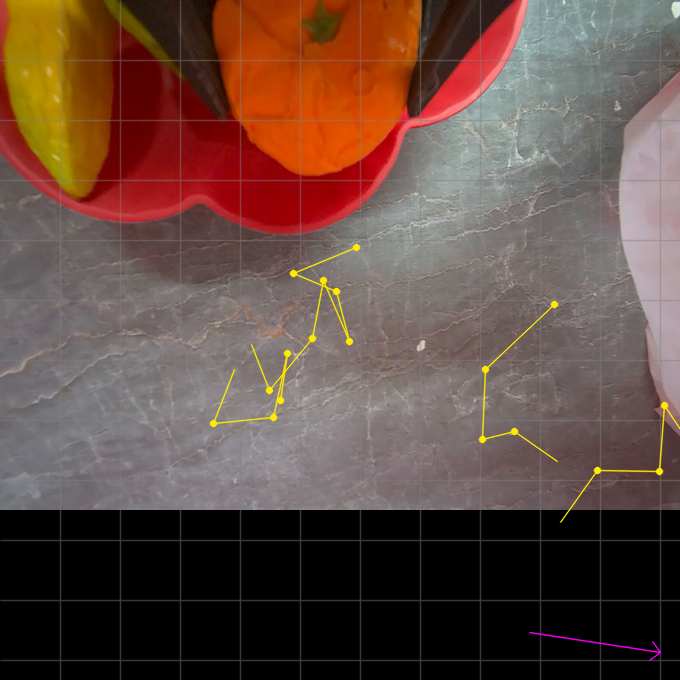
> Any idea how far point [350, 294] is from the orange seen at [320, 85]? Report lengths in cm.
12.3
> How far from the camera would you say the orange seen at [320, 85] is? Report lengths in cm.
7.4
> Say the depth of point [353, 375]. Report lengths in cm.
18.7
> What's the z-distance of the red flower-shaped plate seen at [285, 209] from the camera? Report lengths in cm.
12.2
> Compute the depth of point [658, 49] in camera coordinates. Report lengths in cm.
18.6
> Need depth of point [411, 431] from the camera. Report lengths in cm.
19.9
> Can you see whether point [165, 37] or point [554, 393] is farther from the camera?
point [554, 393]
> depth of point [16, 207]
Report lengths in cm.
14.4
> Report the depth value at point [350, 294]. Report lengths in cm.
17.9
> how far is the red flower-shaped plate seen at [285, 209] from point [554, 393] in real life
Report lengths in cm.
22.7
